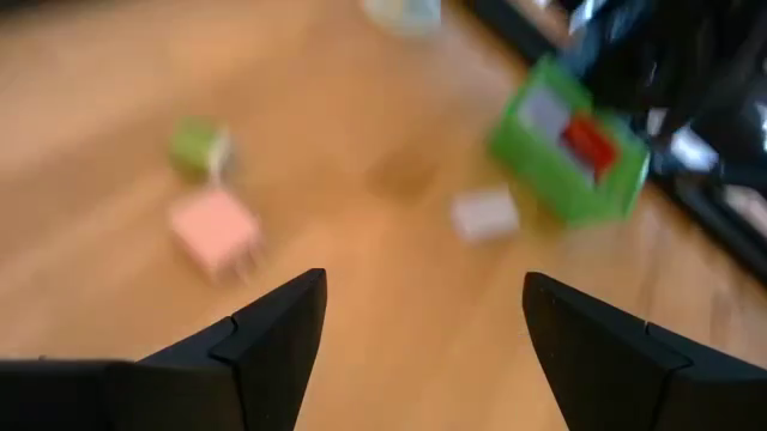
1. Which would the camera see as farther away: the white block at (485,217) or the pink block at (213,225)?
white block
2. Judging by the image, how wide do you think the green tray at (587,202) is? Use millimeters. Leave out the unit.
149
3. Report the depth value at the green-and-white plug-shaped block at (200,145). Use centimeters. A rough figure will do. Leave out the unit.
25
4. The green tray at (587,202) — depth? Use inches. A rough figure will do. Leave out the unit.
14
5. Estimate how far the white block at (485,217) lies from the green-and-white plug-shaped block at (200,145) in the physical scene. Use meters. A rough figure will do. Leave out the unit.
0.23
